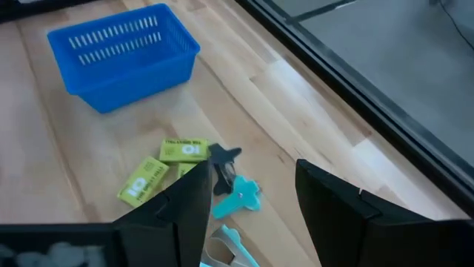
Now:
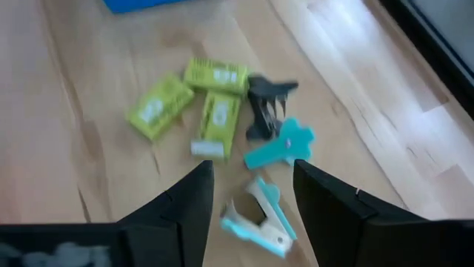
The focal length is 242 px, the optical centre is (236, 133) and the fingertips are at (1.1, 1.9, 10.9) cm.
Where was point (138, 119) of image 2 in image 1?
[127, 195]
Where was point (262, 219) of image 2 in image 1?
[231, 258]
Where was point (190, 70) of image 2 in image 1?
[164, 149]
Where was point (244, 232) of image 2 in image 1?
out of view
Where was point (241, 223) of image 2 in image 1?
[215, 264]
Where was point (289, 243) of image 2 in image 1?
out of view
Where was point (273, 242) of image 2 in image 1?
out of view
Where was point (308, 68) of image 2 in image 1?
[256, 129]
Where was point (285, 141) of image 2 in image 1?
[238, 193]
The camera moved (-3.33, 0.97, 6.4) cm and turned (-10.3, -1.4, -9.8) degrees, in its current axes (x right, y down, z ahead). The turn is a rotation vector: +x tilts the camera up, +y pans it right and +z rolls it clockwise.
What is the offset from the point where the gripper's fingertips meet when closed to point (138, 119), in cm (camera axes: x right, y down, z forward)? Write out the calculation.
Match in image 1: (127, 195)
Lens distortion: small
Corrected for the turn = (127, 195) rotated by (10.3, 1.4, 9.8) degrees = (131, 132)
Parallax in y = 132 - 119 = 13 px
Pixels from centre = 132 - 133 = -1 px
Depth = (focal length * move down - pixels from centre * move ahead) / parallax = (242 * 0.97 - (-1) * 6.4) / 13 = (234.74 - (-6.4)) / 13 = 241.14 / 13 = 18.5 cm
Right of the camera = (x - centre x) * depth / focal length = (138 - 236) * 18.5 / 242 = -7.5 cm
Down from the camera = (y - centre y) * depth / focal length = (119 - 133) * 18.5 / 242 = -1.1 cm
From the fingertips = (right, down, depth) - fingertips = (-7.5, -1.1, 18.5) - (1.1, 1.9, 10.9) = (-8.6, -3.0, 7.6) cm
Would the fingertips close on that exact spot? no
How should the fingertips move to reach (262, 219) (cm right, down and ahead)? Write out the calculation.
Match in image 1: (231, 258)
Lens distortion: small
Corrected for the turn = (231, 258) rotated by (10.3, 1.4, 9.8) degrees = (221, 205)
Parallax in x = 221 - 262 = -41 px
Pixels from centre = 221 - 236 = -15 px
Depth = (focal length * move right - pixels from centre * move ahead) / parallax = (242 * (-3.33) - (-15) * 6.4) / (-41) = (-805.86 - (-96)) / (-41) = -709.86 / (-41) = 17.3 cm
Right of the camera = (x - centre x) * depth / focal length = (262 - 236) * 17.3 / 242 = 1.9 cm
Down from the camera = (y - centre y) * depth / focal length = (219 - 133) * 17.3 / 242 = 6.1 cm
From the fingertips = (right, down, depth) - fingertips = (1.9, 6.1, 17.3) - (1.1, 1.9, 10.9) = (0.8, 4.2, 6.4) cm
Would the fingertips close on that exact spot? no
